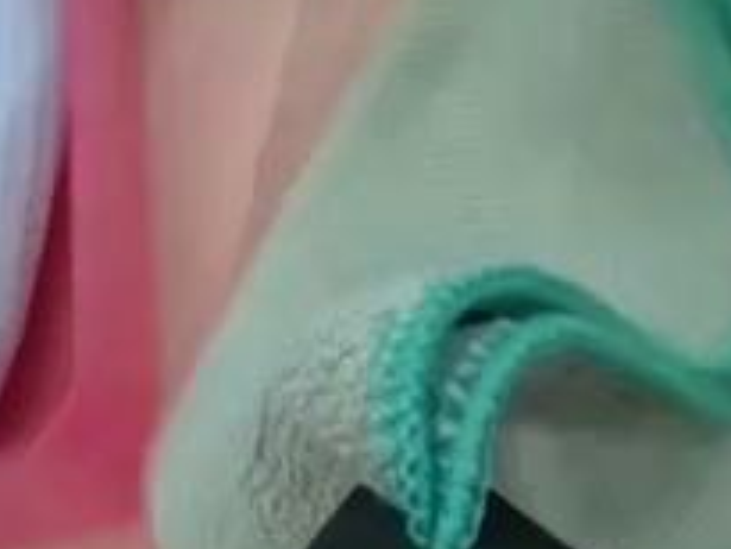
A string stretched from the spot at (508, 532) to the spot at (351, 518) would measure 0.013 metres.
Between the spot at (493, 515) and the spot at (130, 126), the greater distance from the camera belongs to the spot at (130, 126).
Looking through the camera, the spot at (351, 518) is about 0.094 metres away.
The photo places the spot at (508, 532) at a depth of 0.091 metres.
Along the optical axis, the spot at (283, 65) is offset behind the spot at (411, 543) by 0.276 metres.
The distance separating the spot at (80, 315) and the spot at (130, 126) is roughly 0.100 metres.
